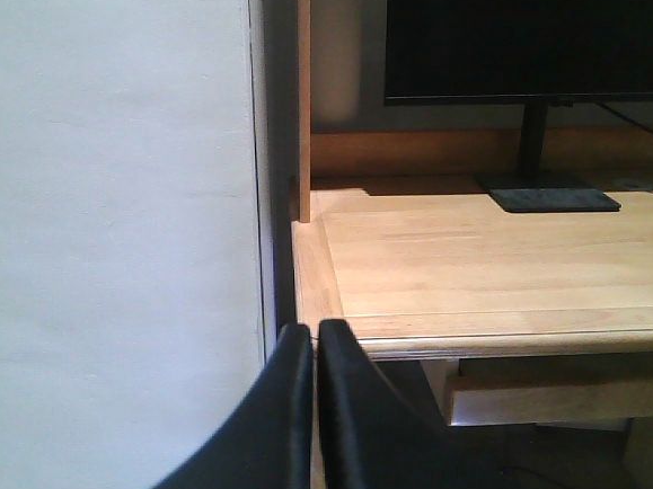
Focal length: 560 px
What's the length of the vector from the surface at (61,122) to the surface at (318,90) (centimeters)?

Best guess: 44.8 cm.

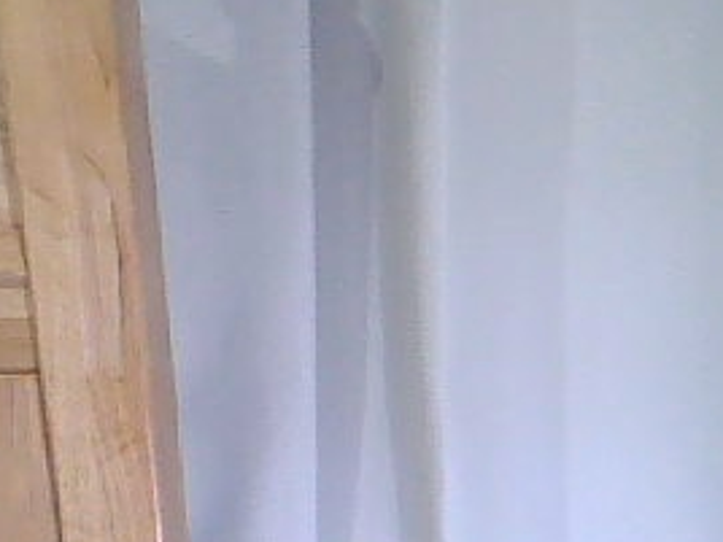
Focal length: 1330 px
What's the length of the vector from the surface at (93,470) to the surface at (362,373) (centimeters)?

Best guess: 19.5 cm.

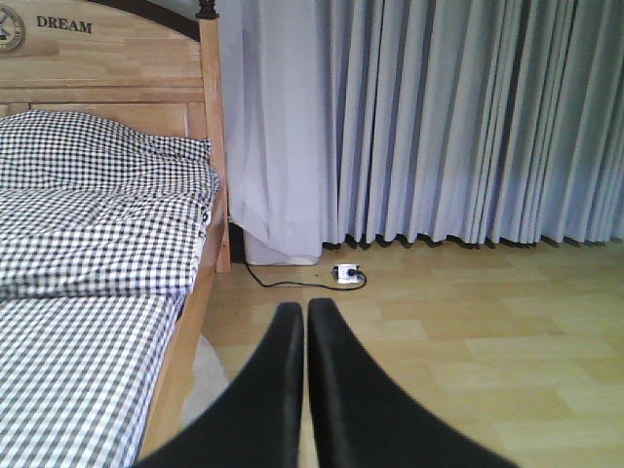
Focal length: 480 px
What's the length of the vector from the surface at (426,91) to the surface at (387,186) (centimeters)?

Best guess: 45.0 cm.

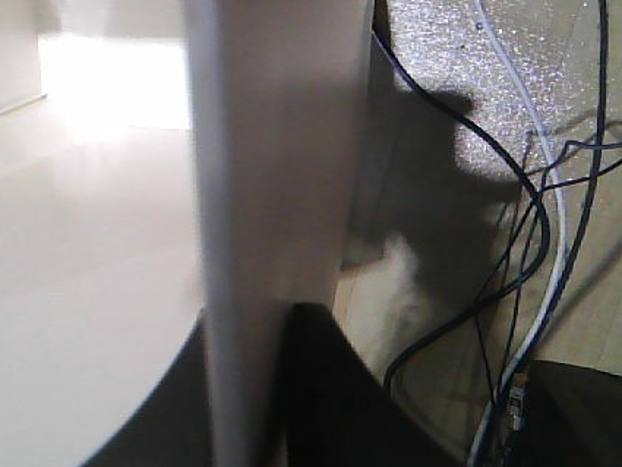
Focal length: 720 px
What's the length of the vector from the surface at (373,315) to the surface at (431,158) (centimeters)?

Best guess: 17.3 cm.

